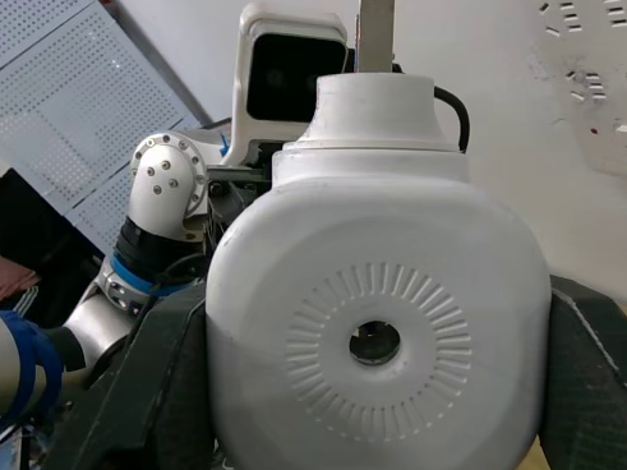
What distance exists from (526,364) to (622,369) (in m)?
0.018

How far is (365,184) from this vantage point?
0.255ft

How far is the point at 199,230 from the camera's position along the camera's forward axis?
33.5 cm

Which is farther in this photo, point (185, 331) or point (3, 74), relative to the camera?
point (3, 74)

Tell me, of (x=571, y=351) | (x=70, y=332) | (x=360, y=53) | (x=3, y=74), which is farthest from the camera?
(x=3, y=74)

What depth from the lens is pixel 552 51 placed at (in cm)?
26.3

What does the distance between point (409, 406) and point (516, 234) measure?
3.3 cm

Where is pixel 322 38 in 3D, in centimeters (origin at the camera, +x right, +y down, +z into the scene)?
(0.4, -8.2, 20.9)

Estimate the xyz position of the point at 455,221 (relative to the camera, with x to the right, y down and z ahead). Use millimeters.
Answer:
(22, -2, 77)

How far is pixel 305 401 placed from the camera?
80 mm

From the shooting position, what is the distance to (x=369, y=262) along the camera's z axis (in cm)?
7.8

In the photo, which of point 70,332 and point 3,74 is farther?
point 3,74

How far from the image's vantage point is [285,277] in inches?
3.05

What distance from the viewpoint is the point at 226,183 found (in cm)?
20.2

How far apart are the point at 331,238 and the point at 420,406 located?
0.102ft

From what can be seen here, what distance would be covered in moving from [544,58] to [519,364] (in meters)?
0.246

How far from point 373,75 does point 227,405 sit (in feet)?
0.193

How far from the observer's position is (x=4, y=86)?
4.269ft

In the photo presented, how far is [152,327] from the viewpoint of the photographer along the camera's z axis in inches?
3.02

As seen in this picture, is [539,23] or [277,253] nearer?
[277,253]

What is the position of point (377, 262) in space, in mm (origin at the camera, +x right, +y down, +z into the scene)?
(10, 4, 78)

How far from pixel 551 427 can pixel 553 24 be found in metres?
0.233

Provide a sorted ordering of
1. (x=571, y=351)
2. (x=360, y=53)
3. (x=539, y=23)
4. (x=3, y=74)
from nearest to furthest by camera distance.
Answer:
(x=571, y=351) → (x=360, y=53) → (x=539, y=23) → (x=3, y=74)
